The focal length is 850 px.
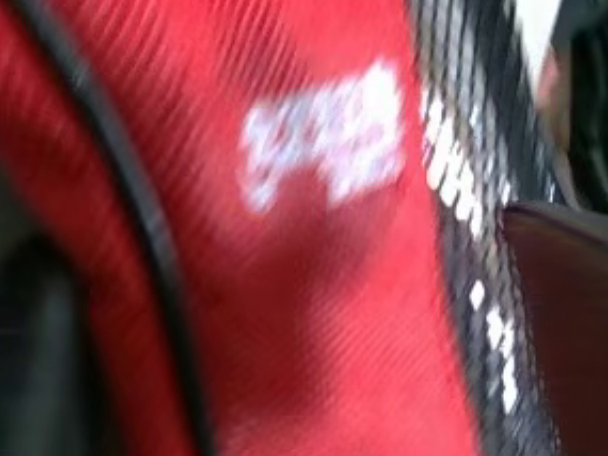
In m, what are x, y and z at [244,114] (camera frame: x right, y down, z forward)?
(-0.007, -0.014, 0.103)

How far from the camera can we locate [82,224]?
0.276 feet

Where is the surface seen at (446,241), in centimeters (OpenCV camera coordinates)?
(2.7, 0.2, 16.3)

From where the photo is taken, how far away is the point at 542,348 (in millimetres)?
99

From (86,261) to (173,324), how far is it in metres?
0.012

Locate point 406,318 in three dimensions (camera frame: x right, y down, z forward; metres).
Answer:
(0.016, 0.014, 0.139)

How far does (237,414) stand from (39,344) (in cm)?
3.1

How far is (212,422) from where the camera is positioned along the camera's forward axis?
9.5 cm

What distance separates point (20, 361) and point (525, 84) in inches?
6.22

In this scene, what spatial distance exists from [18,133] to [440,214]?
0.097 m

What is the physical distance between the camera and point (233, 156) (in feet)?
0.327

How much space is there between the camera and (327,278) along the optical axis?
0.119 metres

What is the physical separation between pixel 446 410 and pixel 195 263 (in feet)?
0.233

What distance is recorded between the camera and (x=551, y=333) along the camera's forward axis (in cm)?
9.6

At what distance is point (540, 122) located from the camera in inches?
8.37

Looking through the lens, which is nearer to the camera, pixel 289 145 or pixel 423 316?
pixel 289 145

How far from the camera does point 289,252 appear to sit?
0.111 m

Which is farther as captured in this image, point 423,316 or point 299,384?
point 423,316

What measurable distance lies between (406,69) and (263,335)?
0.063 m

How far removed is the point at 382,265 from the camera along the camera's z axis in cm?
13.3
